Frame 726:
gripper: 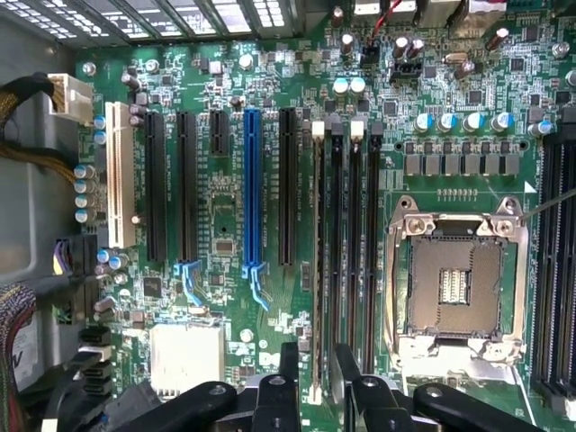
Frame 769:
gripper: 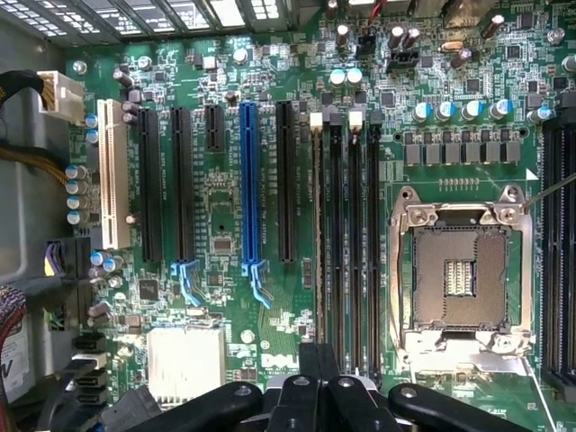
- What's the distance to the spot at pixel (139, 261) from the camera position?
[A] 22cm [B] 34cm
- A
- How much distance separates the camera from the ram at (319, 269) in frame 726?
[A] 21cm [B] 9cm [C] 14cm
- A
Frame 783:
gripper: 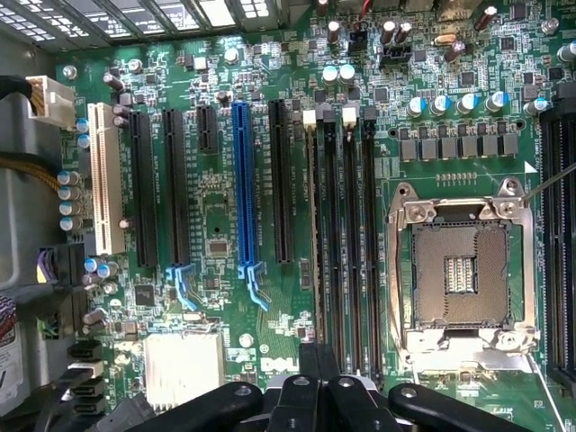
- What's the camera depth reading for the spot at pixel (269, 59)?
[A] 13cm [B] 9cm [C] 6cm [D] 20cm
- D
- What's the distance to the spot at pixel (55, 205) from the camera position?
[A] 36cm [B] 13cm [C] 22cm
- C
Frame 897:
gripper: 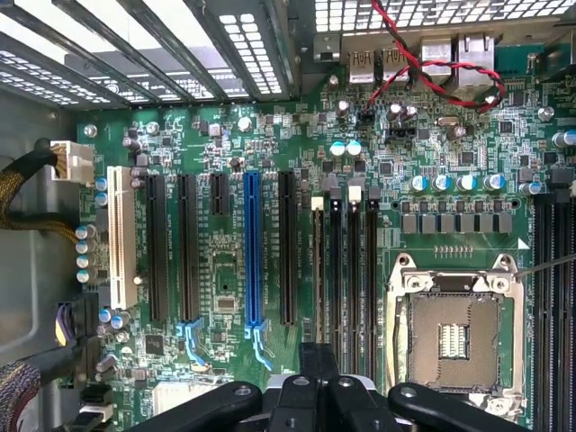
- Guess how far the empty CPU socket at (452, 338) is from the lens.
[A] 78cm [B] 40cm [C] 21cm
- C
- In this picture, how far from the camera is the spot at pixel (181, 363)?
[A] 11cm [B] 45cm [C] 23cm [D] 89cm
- C
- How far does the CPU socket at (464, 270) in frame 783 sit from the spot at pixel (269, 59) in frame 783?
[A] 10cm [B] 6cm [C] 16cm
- C
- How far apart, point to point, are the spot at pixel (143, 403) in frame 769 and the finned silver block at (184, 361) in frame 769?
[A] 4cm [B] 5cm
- A
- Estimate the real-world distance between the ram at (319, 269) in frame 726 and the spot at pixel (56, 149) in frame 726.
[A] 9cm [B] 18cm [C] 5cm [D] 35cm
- B
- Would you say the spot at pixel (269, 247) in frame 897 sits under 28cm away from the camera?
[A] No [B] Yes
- B
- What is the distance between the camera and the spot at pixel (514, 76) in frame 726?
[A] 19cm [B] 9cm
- A
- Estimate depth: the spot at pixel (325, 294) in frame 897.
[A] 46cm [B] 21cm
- B
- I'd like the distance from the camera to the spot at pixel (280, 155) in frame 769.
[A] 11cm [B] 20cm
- B
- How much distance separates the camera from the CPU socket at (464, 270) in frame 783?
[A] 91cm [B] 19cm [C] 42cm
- B
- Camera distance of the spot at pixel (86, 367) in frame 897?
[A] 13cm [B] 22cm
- B
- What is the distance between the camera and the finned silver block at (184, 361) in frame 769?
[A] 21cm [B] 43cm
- A
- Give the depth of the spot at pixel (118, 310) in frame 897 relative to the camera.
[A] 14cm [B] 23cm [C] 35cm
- B
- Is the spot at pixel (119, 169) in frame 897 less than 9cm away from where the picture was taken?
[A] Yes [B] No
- B
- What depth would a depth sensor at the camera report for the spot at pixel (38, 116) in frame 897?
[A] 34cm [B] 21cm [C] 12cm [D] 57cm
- B
